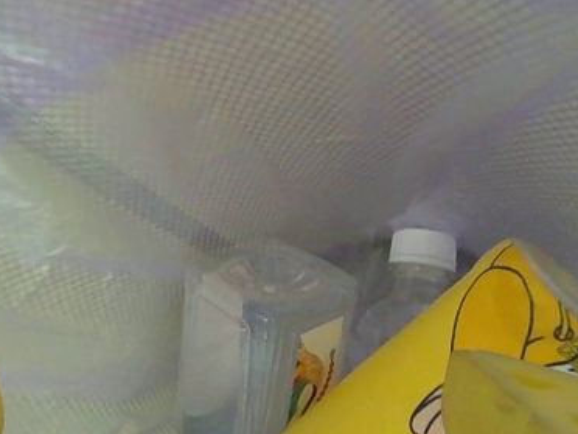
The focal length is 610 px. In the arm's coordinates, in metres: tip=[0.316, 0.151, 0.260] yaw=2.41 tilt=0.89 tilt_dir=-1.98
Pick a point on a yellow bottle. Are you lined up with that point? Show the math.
Yellow bottle: at (409, 428)
Where the gripper would land if lowered straight down: (350, 391)
Error right in the image ≈ 0.018 m
Error up in the image ≈ -0.011 m
Image right, in the arm's axes = (cos(yaw), sin(yaw)) = (cos(2.41), sin(2.41)) = (-0.744, 0.668)
Image up, in the arm's axes = (-sin(yaw), cos(yaw)) = (-0.668, -0.744)
Move = error right × image right + error up × image up = 0.018 × (-0.744, 0.668) + (-0.011) × (-0.668, -0.744) = (-0.006, 0.020) m
Goal = tip + move = (0.316, 0.151) + (-0.006, 0.020) = (0.310, 0.171) m
Distance to move = √((-0.006)² + 0.020²) = 0.021 m
Lined up (within 0.02 m)? 0.021 ≥ 0.02, so no
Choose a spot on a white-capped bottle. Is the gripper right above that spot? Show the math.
White-capped bottle: at (418, 257)
Where the gripper would land if lowered straight down: (350, 391)
Error right in the image ≈ 0.022 m
Error up in the image ≈ 0.059 m
Image right, in the arm's axes = (cos(yaw), sin(yaw)) = (cos(2.41), sin(2.41)) = (-0.744, 0.668)
Image up, in the arm's axes = (-sin(yaw), cos(yaw)) = (-0.668, -0.744)
Move = error right × image right + error up × image up = 0.022 × (-0.744, 0.668) + 0.059 × (-0.668, -0.744) = (-0.056, -0.029) m
Goal = tip + move = (0.316, 0.151) + (-0.056, -0.029) = (0.260, 0.122) m
Distance to move = √((-0.056)² + (-0.029)²) = 0.063 m
Lined up (within 0.02 m)? 0.063 ≥ 0.02, so no
